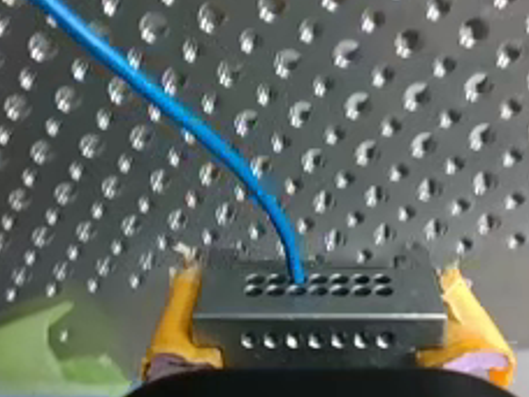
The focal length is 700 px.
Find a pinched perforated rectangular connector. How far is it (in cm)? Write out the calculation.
Position in the image: (356, 319)
Opposite edges: (196, 306), (444, 306)
Size in the image = 444 - 196 = 248 px
True size: about 4.4 cm
Distance from the camera = focal length * true size / size in the image = 700 * 4.4 / 248 = 12.4 cm
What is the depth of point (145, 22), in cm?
22.9
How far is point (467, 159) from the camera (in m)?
0.25
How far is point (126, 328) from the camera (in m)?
0.33
